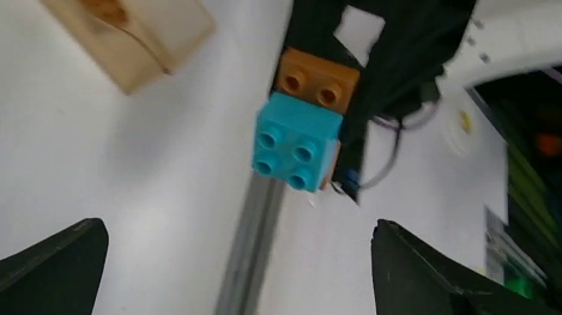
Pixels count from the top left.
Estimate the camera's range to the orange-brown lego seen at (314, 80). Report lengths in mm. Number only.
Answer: 194
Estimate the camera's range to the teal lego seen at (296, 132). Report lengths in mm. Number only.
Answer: 189
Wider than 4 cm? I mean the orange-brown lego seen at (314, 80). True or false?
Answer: false
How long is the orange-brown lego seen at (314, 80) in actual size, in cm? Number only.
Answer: 3.2
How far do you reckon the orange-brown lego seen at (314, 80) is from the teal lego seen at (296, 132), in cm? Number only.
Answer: 2.4
